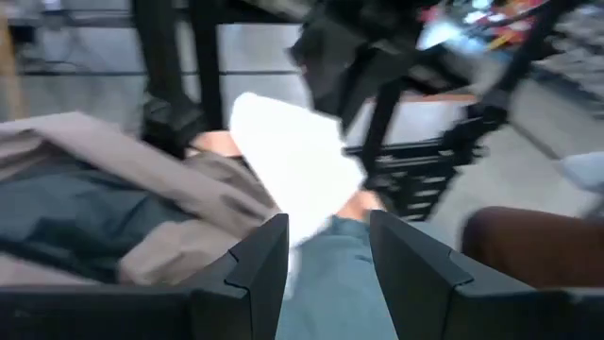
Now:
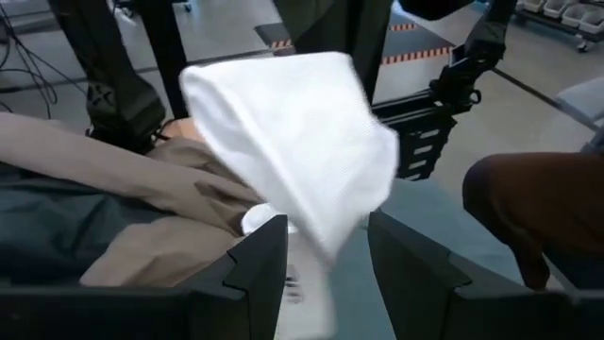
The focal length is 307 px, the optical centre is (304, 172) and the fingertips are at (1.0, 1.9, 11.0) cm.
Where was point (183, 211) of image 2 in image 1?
[207, 216]
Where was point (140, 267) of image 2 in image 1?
[168, 258]
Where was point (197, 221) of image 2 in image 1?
[217, 227]
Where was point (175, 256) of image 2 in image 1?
[196, 253]
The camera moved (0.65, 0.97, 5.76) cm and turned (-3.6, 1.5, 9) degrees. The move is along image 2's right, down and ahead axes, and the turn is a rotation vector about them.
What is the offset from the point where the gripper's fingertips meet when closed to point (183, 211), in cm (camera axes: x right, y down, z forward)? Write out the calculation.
In image 1: (207, 216)
Lens distortion: small
Corrected for the turn = (207, 216) rotated by (3.6, -1.5, -9) degrees = (206, 212)
Shift in x = 206 − 183 = 23 px
Pixels from centre = 206 − 304 = -98 px
Depth = (focal length × move right − pixels from centre × move ahead) / shift = (307 × 0.65 − (-98) × 5.76) / 23 = (199.55 − (-564.48)) / 23 = 764.03 / 23 = 33.2 cm
Right of the camera = (x − centre x) × depth / focal length = (183 − 304) × 33.2 / 307 = -13.1 cm
Down from the camera = (y − centre y) × depth / focal length = (211 − 172) × 33.2 / 307 = 4.2 cm
From the fingertips = (right, down, depth) − fingertips = (-13.1, 4.2, 33.2) − (1.0, 1.9, 11.0) = (-14.1, 2.3, 22.2) cm
If I closed now, would that point be between the fingertips? no
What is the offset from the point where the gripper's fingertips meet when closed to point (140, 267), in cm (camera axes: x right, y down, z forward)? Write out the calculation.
In image 1: (168, 258)
Lens distortion: small
Corrected for the turn = (168, 258) rotated by (3.6, -1.5, -9) degrees = (174, 259)
Shift in x = 174 − 140 = 34 px
Pixels from centre = 174 − 304 = -130 px
Depth = (focal length × move right − pixels from centre × move ahead) / shift = (307 × 0.65 − (-130) × 5.76) / 34 = (199.55 − (-748.8)) / 34 = 948.35 / 34 = 27.9 cm
Right of the camera ≈ -15.1 cm
Down from the camera ≈ 8.8 cm
From the fingertips = (right, down, depth) − fingertips = (-15.1, 8.8, 27.9) − (1.0, 1.9, 11.0) = (-16.1, 6.9, 16.9) cm
If I closed now, would that point be between the fingertips? no
